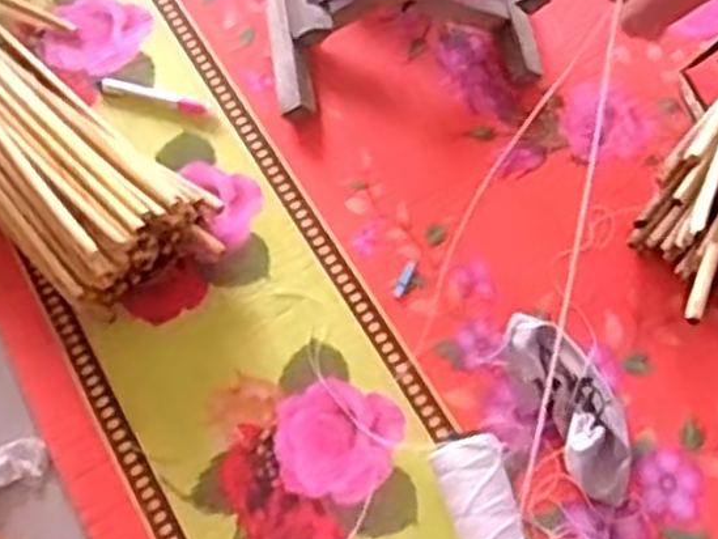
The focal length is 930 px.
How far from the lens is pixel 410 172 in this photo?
0.880 metres

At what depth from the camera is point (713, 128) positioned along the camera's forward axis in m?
0.802

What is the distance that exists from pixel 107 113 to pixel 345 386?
0.353 meters

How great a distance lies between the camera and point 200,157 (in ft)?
2.893

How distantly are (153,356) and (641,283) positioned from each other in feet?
1.412

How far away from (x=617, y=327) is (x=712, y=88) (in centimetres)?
27.0

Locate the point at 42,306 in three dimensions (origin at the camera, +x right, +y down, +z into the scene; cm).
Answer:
(-27.4, 3.0, 83.3)

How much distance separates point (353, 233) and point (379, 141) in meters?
0.101

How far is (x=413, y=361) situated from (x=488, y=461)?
4.55 inches

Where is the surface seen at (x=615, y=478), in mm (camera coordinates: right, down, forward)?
(203, 162, 762)

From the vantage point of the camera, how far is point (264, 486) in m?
0.781

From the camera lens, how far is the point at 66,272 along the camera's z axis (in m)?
0.776

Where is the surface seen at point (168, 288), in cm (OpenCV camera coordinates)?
(-16.8, 1.4, 83.9)

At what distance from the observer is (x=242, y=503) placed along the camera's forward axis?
775 millimetres

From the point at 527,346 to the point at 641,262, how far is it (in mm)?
147

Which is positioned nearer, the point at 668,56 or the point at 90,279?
the point at 90,279

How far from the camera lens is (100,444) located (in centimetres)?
80.0

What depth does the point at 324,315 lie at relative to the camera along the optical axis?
830mm

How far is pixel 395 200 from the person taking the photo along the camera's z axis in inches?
34.20
